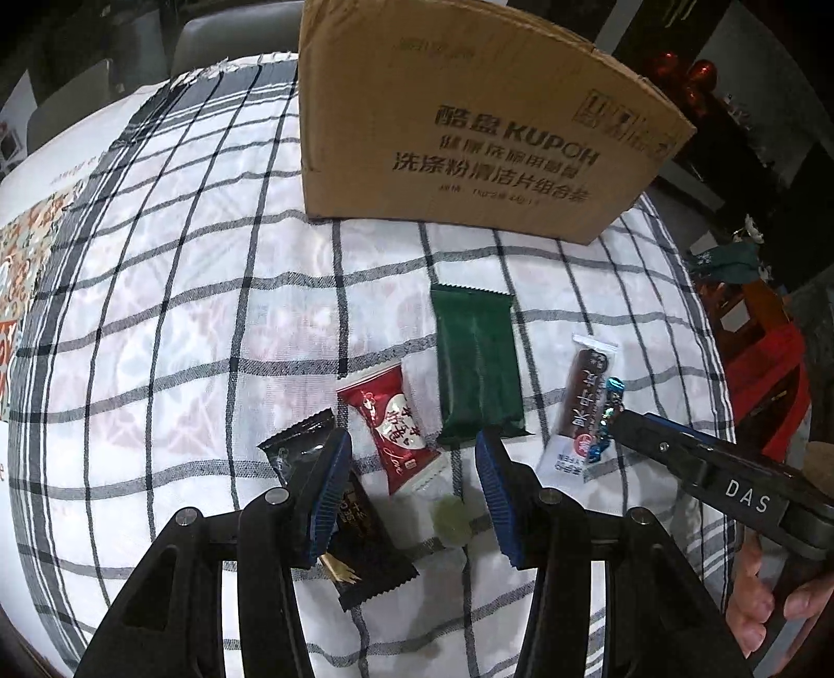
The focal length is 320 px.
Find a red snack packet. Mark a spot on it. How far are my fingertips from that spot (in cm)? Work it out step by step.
Where the fingertips would meet: pixel (412, 438), depth ~ 13.1 cm
Red snack packet: pixel (375, 391), depth ~ 14.7 cm
Ahead = object depth - fingertip depth = 14.7 - 13.1 = 1.6 cm
Right of the fingertips ~ -1.7 cm
Down from the fingertips ~ -1.8 cm
Distance = sqrt(ahead**2 + right**2 + down**2) = sqrt(1.6**2 + (-1.7)**2 + (-1.8)**2) = 2.9 cm
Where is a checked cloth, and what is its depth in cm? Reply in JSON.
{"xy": [198, 316], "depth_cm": 15.8}
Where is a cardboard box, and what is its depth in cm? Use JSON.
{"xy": [456, 111], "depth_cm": 12.2}
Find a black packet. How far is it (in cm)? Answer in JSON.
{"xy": [363, 564], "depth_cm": 12.5}
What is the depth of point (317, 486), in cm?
8.5
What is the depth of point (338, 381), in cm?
15.4
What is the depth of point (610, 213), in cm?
19.4
